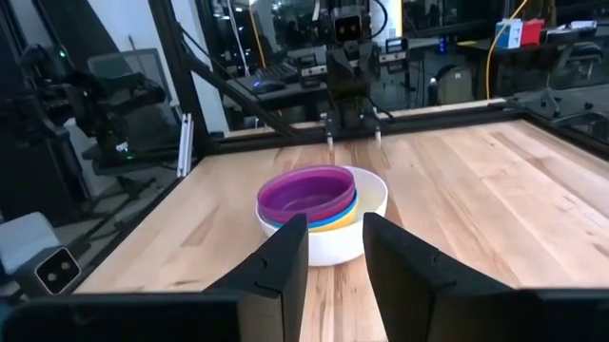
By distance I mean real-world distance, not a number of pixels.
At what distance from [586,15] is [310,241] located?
274.8cm

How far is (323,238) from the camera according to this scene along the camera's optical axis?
305mm

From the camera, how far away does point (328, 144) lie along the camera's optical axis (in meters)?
0.694

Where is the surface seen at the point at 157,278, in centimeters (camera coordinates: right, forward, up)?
(-18.0, 36.6, -12.8)

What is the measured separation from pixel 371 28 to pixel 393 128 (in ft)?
0.789

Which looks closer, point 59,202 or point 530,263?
point 530,263

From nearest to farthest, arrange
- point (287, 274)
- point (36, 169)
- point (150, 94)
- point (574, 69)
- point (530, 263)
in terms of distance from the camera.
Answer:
point (287, 274) < point (530, 263) < point (150, 94) < point (36, 169) < point (574, 69)

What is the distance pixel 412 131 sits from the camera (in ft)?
2.277

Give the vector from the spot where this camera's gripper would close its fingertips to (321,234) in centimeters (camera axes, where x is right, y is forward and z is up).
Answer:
(0.3, 19.2, -4.2)

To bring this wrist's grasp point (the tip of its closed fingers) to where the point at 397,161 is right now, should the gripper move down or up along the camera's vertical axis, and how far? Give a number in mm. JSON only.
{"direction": "up", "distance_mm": 37}

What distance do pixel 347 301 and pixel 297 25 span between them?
3479 mm

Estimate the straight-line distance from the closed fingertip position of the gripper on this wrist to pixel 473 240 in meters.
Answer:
0.298

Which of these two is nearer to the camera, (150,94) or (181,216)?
(181,216)

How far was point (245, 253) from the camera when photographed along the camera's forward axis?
1.274 feet

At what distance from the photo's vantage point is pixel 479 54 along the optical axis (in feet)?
9.245

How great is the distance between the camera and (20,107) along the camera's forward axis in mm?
576

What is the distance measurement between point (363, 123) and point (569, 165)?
379 millimetres

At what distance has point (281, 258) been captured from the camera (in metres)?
0.070

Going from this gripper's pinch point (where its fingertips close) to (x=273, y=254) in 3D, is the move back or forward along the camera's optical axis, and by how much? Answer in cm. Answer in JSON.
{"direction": "back", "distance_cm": 3.6}

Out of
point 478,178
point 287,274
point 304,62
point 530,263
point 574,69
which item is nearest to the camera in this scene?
point 287,274

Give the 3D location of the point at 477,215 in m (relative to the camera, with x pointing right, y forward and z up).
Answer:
(0.213, 0.385, -0.054)

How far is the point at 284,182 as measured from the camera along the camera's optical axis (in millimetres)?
409

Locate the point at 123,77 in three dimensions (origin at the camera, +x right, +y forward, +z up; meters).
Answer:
(-0.509, 0.843, 0.262)

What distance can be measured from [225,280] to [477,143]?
0.625 m

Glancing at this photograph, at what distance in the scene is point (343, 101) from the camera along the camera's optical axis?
688 mm

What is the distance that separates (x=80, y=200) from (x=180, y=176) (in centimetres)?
238.6

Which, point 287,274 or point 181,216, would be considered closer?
point 287,274
